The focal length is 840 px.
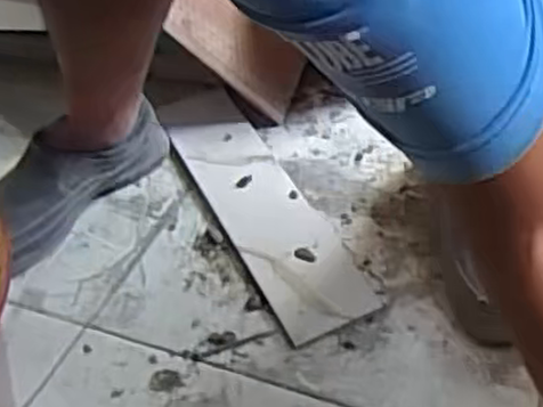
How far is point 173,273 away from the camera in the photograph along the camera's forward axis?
824 mm

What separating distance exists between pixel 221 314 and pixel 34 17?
0.567 metres

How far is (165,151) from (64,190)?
0.139m

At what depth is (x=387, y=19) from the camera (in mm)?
289

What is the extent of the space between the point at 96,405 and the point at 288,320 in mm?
177

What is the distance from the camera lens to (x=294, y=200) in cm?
86.9

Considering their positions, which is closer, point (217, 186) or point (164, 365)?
point (164, 365)

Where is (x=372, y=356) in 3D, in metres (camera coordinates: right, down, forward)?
(0.088, 0.132, 0.732)

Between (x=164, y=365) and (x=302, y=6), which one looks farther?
(x=164, y=365)

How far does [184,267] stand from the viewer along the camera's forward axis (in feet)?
2.723

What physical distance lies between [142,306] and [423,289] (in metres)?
0.264

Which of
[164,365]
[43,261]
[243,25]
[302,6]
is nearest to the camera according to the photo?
[302,6]

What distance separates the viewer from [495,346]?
0.718m

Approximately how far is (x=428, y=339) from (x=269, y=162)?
0.917 ft

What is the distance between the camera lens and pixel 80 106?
78.3 cm

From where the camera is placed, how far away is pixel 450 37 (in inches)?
11.48

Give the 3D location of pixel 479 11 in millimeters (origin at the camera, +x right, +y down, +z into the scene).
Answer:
(74, -68, 293)

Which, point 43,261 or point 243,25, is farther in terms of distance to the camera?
point 243,25

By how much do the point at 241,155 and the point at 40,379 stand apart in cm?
31.6

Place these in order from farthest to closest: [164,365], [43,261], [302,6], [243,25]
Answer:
[243,25], [43,261], [164,365], [302,6]

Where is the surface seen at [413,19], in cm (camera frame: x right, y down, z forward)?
(5.0, -6.4, 28.8)

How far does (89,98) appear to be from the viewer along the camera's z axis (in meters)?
0.774

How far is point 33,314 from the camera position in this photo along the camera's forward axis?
797mm
